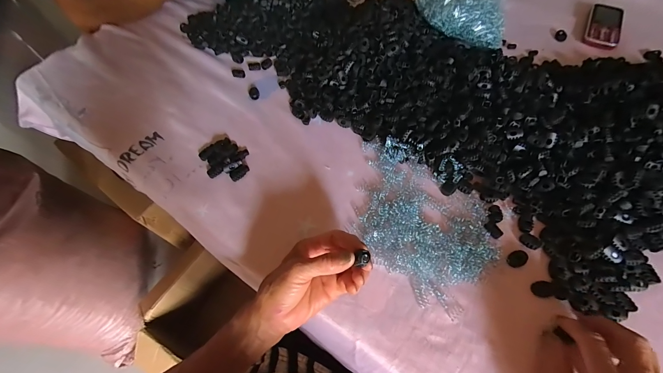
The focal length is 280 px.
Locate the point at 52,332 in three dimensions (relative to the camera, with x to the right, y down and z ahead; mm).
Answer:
(-554, 290, 564)

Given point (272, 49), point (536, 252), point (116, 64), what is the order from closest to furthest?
point (536, 252)
point (272, 49)
point (116, 64)

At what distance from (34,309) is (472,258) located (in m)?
0.72

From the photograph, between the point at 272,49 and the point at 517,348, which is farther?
the point at 272,49

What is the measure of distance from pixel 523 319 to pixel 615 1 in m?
0.69

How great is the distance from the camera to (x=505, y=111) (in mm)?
401

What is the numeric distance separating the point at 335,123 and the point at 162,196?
27.8cm

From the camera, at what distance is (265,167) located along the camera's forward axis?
41.4cm

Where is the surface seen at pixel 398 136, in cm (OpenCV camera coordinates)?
(10.0, -7.4, 42.2)

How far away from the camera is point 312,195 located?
15.35 inches

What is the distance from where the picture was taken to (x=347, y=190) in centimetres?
39.2

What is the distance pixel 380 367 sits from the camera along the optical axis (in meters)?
0.30

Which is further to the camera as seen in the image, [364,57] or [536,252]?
[364,57]

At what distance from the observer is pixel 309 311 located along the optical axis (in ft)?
0.98

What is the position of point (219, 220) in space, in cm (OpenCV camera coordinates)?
(-14.5, 4.4, 36.9)

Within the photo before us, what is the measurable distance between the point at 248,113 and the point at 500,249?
41.6 centimetres

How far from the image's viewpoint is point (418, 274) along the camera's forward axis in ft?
1.09

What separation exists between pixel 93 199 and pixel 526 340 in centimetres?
86.0

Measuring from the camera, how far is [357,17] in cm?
50.2

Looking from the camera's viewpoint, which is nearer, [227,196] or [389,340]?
[389,340]

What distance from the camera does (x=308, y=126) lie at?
459 mm

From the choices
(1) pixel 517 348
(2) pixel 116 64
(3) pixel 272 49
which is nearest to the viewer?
(1) pixel 517 348

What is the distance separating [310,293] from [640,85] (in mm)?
525
